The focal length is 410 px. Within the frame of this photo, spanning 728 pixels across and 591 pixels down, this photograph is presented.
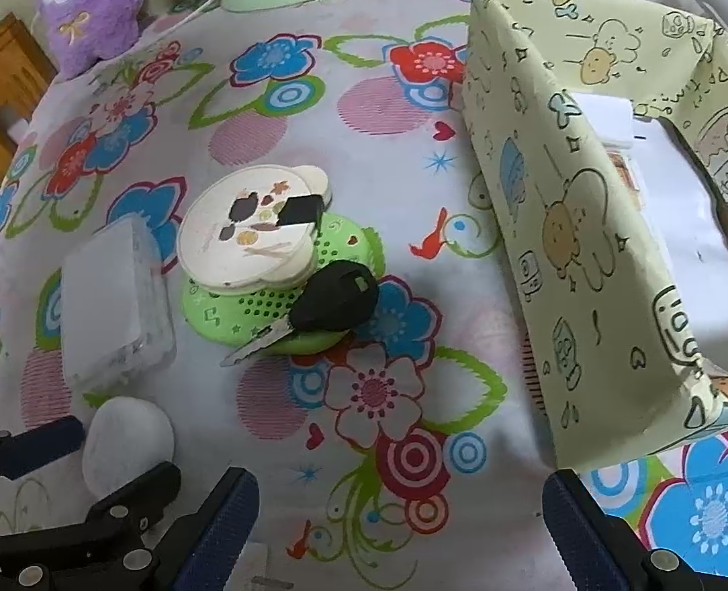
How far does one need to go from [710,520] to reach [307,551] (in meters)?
0.188

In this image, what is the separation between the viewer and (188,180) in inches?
9.50

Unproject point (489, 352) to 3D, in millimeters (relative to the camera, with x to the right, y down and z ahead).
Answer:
(54, 24, 171)

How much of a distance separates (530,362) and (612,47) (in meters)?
0.178

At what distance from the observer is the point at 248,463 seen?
0.533 ft

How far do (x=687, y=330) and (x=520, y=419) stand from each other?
0.333ft

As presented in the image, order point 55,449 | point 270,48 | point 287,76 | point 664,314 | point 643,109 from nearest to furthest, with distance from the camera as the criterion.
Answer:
point 664,314, point 55,449, point 643,109, point 287,76, point 270,48

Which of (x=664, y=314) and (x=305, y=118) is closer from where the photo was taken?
(x=664, y=314)

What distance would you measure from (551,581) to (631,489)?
0.053 m

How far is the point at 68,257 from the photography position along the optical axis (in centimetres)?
19.4

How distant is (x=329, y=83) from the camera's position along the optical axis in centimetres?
26.6

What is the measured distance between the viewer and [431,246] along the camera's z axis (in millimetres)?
197

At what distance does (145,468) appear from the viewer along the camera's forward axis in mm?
154

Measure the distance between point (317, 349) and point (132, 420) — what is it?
9.2 cm

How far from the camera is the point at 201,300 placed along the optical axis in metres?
0.192

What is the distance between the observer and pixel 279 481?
0.517 feet

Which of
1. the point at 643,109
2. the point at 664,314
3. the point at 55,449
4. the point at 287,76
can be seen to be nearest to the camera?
the point at 664,314

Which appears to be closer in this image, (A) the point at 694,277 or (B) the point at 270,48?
(A) the point at 694,277

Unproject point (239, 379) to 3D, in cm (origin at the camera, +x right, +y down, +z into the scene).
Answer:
(-5.7, 3.6, 18.0)

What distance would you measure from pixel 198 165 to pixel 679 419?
0.900 feet

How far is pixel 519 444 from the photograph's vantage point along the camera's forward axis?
15.2 centimetres

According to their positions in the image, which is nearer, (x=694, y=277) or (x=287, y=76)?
(x=694, y=277)

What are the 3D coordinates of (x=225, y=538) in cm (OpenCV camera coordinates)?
(-3.5, 5.7, 8.3)
